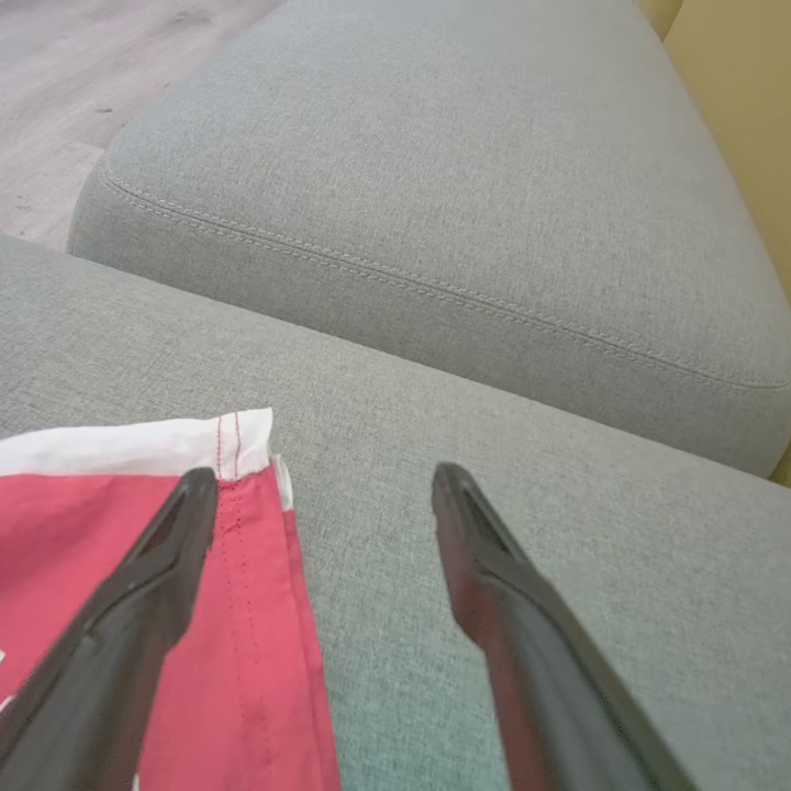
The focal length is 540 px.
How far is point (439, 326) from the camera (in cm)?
35.1
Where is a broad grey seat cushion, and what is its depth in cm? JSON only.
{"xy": [430, 179], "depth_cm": 37.7}
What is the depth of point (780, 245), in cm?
47.0
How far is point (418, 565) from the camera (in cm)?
17.2
